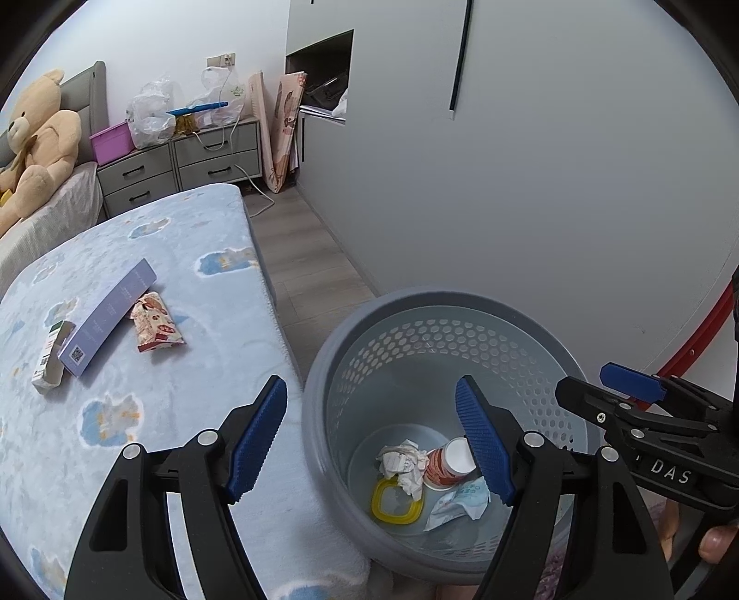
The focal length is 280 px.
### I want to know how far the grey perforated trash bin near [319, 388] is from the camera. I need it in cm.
The depth is 18.6 centimeters.

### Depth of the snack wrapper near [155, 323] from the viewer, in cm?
19.6 centimeters.

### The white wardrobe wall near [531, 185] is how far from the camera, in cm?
Somewhere near 34.7 centimeters.

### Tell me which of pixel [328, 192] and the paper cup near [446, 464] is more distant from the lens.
That's pixel [328, 192].

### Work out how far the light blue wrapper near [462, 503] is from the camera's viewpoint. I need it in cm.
Maybe 27.8 centimeters.

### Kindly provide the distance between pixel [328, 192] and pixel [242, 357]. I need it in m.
1.030 meters

